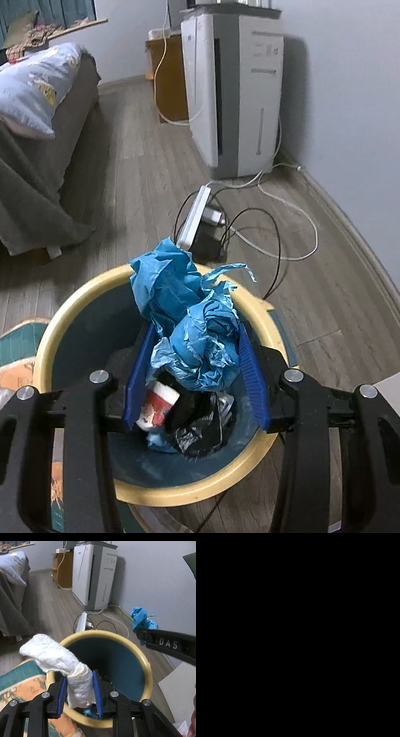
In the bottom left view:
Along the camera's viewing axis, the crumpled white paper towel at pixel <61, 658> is 10.1 cm out.
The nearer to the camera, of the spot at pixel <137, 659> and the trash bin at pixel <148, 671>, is the trash bin at pixel <148, 671>.
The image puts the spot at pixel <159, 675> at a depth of 56.7 cm.
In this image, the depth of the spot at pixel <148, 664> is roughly 27.0 cm.
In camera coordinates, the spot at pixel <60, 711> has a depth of 5.7 cm.
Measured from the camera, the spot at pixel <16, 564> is 45.3 cm away.
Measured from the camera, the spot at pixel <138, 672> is 28.7 cm away.
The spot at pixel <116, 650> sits 34.2 cm from the camera.
